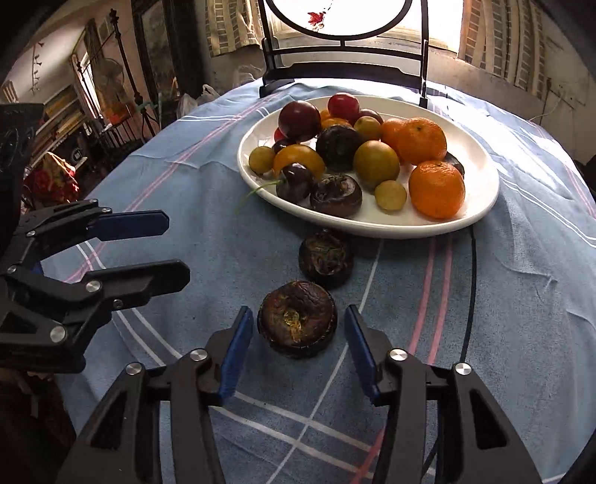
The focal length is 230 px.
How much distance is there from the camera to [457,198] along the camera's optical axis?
130mm

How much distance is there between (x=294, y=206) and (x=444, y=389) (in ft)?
0.400

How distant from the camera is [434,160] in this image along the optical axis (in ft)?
0.461

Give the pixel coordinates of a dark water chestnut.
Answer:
[336, 195]

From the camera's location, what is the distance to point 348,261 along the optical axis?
5.28 inches

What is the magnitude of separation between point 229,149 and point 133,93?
7.151 feet

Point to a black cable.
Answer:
(473, 298)

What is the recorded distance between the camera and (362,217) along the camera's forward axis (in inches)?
6.31

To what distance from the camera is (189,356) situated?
2.84 inches

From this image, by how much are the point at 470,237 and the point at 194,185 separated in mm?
268

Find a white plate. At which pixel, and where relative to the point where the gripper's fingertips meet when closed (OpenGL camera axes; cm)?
(480,208), offset (12.3, 6.8, 1.0)

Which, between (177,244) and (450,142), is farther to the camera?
(450,142)

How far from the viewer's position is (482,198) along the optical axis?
0.428 feet

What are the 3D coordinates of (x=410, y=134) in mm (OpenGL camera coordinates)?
(87, 94, -147)

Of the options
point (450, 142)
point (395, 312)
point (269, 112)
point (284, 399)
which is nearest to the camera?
point (284, 399)

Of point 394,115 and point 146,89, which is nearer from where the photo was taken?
point 394,115

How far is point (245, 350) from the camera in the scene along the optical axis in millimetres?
98

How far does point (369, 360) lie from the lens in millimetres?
76

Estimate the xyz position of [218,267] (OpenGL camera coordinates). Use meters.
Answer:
(-0.058, -0.010, -0.158)

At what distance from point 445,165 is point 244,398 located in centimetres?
19.9
